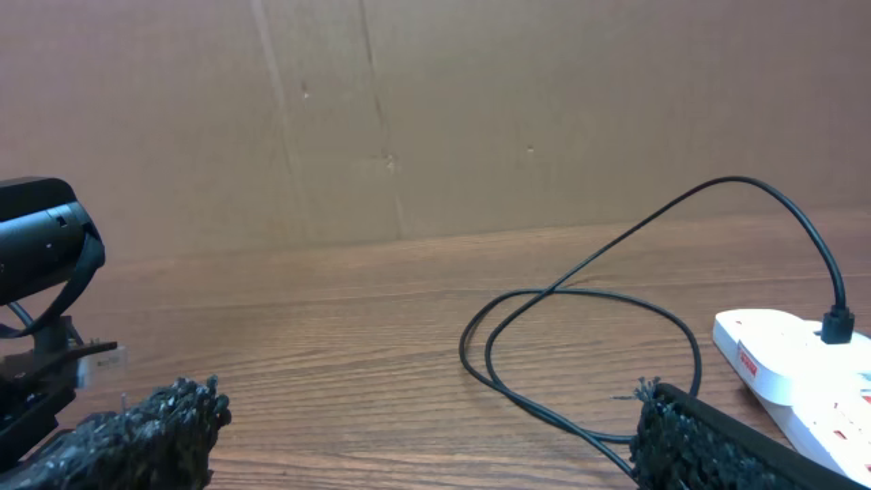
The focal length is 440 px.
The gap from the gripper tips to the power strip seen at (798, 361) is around 28 cm.
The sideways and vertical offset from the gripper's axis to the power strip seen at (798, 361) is 22 cm right and 10 cm down.
